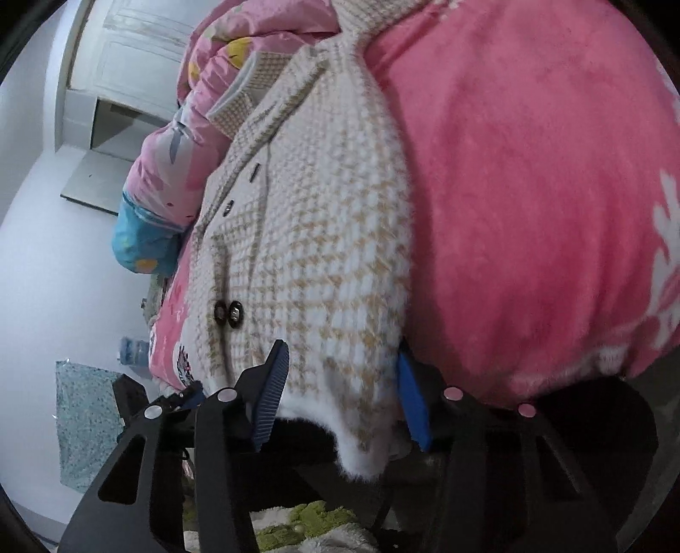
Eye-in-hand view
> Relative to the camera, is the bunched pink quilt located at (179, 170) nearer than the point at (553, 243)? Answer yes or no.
No
